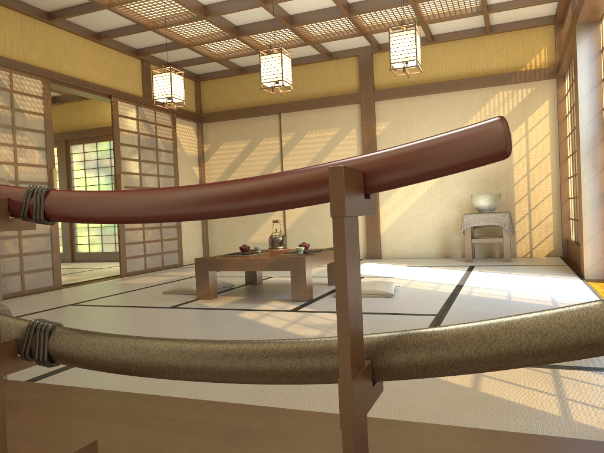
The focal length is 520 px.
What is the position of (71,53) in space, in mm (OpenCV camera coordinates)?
(-2659, -1991, 6038)

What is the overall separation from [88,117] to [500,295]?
7.93 m

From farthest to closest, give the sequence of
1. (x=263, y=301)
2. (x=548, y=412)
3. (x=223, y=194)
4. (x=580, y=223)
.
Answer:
(x=580, y=223) → (x=263, y=301) → (x=548, y=412) → (x=223, y=194)

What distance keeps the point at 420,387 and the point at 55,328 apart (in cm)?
142

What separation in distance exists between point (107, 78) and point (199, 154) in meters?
2.11

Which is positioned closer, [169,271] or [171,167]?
[169,271]

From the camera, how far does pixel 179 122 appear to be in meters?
7.96

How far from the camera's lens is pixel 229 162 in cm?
832

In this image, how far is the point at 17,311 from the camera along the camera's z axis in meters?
4.21

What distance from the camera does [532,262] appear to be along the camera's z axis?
606cm

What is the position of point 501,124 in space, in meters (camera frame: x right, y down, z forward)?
(0.26, -0.13, 0.67)

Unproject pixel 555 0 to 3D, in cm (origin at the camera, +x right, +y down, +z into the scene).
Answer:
(279, -250, 577)

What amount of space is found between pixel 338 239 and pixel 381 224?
22.5 feet

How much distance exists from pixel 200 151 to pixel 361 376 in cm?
802

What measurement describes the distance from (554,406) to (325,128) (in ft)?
20.6

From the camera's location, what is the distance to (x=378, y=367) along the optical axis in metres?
0.73

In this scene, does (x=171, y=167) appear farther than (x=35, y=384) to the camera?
Yes

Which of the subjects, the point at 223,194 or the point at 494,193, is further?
the point at 494,193

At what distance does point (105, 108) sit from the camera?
9165 mm

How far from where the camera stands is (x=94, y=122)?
9267 millimetres

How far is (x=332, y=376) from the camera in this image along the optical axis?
0.76 meters

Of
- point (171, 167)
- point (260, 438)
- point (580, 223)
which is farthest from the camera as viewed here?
point (171, 167)

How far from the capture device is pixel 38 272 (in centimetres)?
539
